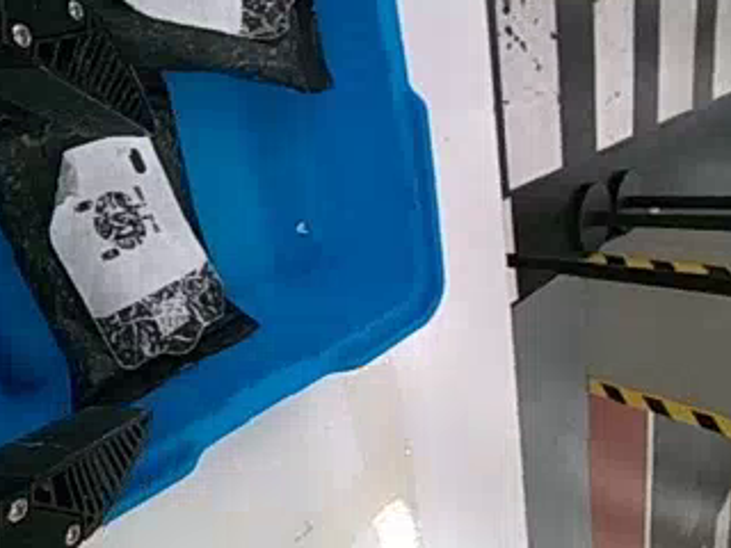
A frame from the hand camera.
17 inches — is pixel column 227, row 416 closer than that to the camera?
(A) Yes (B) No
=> A
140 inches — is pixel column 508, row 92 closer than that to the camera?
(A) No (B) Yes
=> B
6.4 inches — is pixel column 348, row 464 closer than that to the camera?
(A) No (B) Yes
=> A
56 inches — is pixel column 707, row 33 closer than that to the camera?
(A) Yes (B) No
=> B
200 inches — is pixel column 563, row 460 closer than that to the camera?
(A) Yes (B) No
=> A
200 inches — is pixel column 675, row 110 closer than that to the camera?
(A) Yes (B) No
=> A
